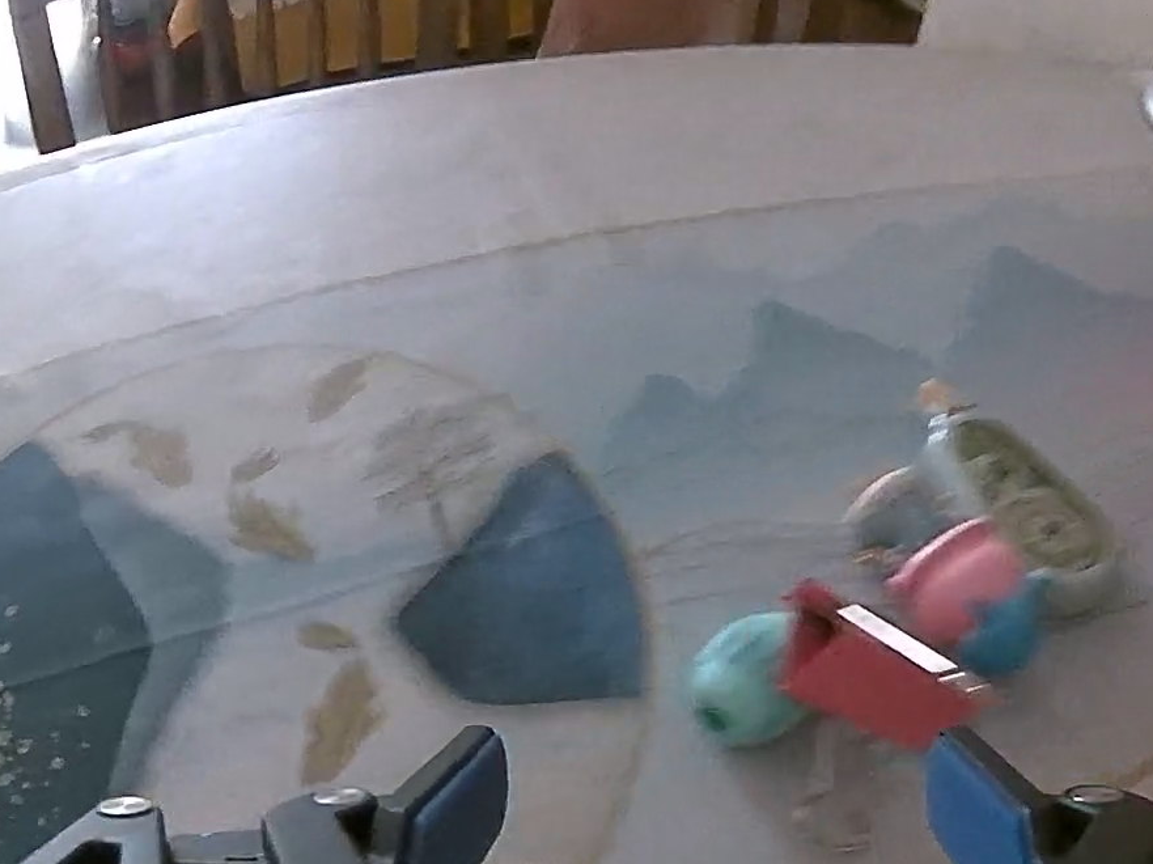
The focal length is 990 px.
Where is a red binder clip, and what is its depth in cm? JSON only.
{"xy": [868, 680], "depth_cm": 23.9}
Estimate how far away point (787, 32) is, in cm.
106.5
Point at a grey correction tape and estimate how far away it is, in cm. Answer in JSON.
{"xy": [1016, 504], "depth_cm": 30.6}
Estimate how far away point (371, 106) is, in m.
0.452
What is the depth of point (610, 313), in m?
0.365
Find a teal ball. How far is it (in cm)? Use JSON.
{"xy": [749, 680], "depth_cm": 24.3}
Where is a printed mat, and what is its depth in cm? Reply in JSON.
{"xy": [270, 554], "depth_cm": 27.1}
